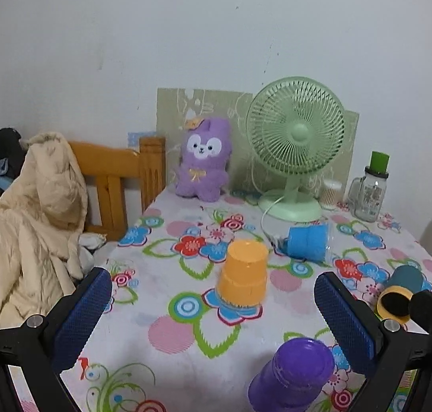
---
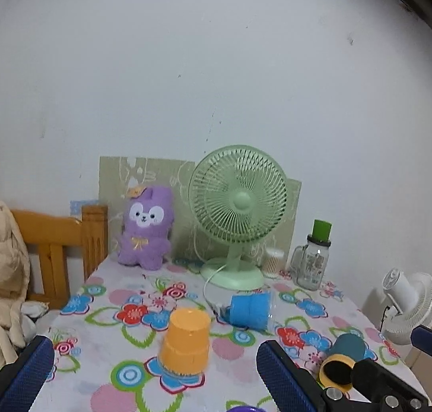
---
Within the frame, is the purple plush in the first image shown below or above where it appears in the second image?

above

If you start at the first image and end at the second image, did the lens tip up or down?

up

